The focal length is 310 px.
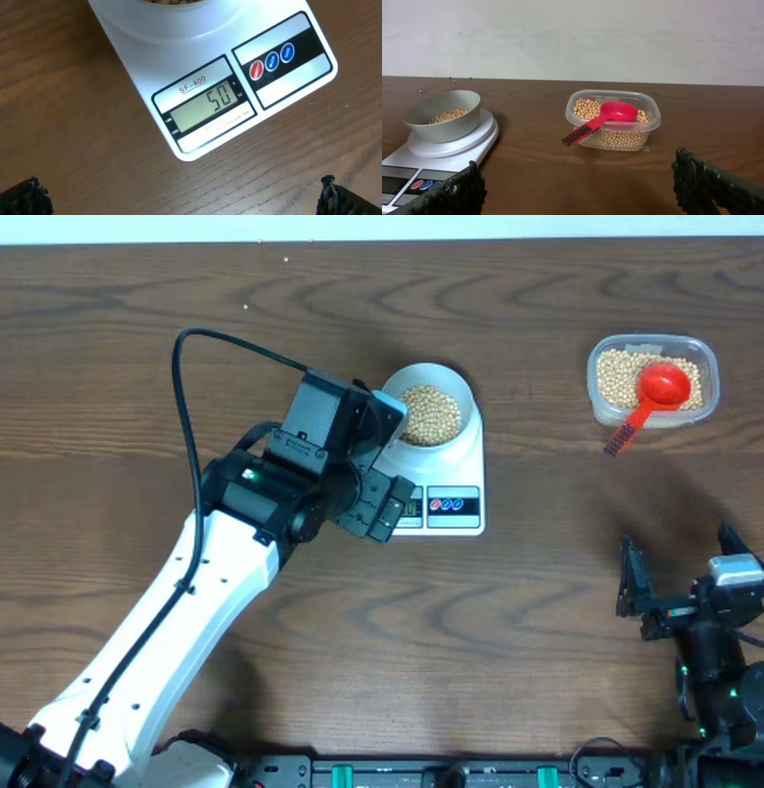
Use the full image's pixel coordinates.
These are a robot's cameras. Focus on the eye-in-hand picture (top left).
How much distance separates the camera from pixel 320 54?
0.248 m

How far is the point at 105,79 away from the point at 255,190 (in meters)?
0.158

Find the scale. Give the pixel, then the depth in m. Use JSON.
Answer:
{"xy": [278, 12], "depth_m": 0.243}

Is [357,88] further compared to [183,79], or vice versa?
[357,88]

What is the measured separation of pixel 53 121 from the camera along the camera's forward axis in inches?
10.17

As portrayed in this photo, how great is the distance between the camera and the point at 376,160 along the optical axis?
0.871 ft

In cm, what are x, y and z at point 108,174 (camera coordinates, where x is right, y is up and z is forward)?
(-6.9, -5.6, 25.9)

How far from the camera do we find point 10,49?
0.847 feet

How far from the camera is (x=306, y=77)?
0.816 feet

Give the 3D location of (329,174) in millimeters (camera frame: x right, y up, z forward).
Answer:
(117, -57, 264)

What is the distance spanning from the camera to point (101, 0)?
0.711ft

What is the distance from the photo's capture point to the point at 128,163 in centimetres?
26.0

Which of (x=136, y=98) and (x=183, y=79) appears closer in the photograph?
(x=183, y=79)

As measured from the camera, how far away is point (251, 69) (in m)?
0.245

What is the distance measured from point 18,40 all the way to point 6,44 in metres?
0.011

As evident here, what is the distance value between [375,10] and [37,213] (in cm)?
29.7

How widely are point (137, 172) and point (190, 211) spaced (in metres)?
0.055
